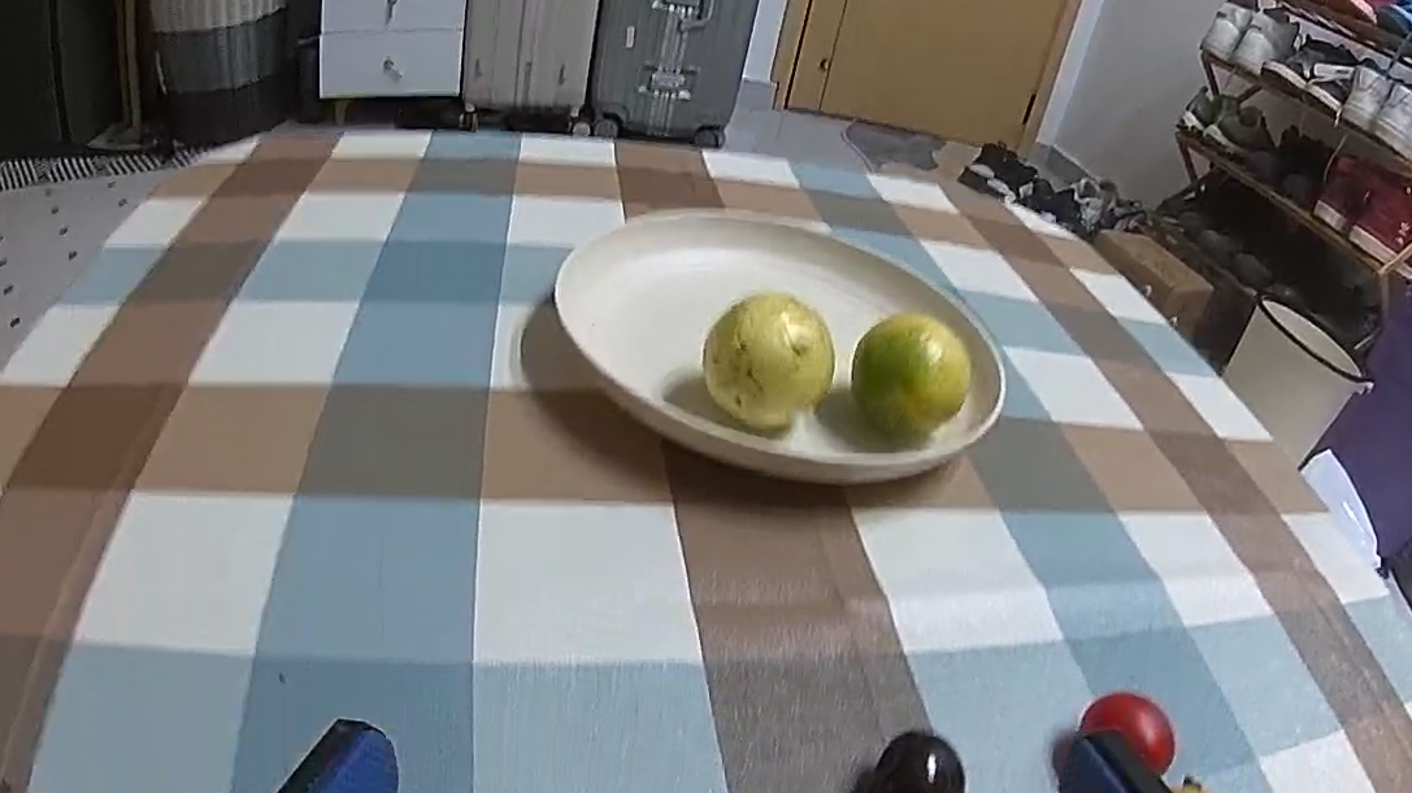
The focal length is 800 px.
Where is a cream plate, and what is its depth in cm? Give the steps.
Position in the image: (637, 296)
Edges: (556, 284), (998, 411)
Apparent size = √((998 - 556)² + (411 - 284)²) = 460 px
Physical size ≈ 22.2 cm
Depth = focal length × physical size / apparent size = 800 × 22.2 / 460 = 38.6 cm
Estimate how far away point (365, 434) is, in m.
0.304
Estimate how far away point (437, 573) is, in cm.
26.2
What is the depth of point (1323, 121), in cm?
136.9
